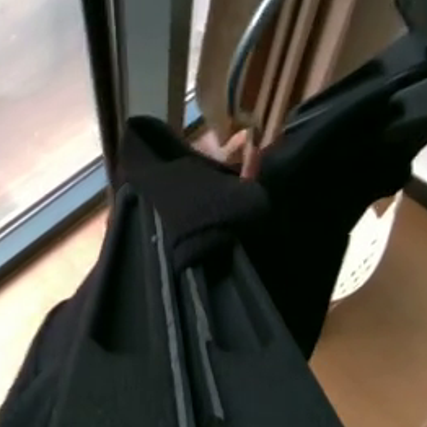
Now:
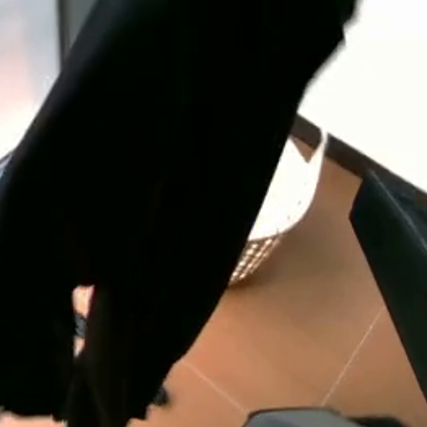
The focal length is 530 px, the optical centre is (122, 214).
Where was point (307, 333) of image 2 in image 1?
[363, 389]
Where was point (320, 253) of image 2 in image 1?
[395, 306]
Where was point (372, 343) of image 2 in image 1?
out of view
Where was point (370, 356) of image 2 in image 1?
out of view
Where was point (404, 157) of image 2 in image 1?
out of view
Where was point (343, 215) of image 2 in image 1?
out of view
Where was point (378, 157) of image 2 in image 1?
out of view
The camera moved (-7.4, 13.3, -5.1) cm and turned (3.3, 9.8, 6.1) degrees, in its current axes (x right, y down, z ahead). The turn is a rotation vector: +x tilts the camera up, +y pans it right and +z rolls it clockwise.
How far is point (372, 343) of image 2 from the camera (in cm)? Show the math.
Same point in image 1: out of view, so can't triangulate
Depth ≈ 134.8 cm
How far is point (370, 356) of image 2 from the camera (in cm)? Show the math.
Same point in image 1: out of view, so can't triangulate
Depth ≈ 132.9 cm
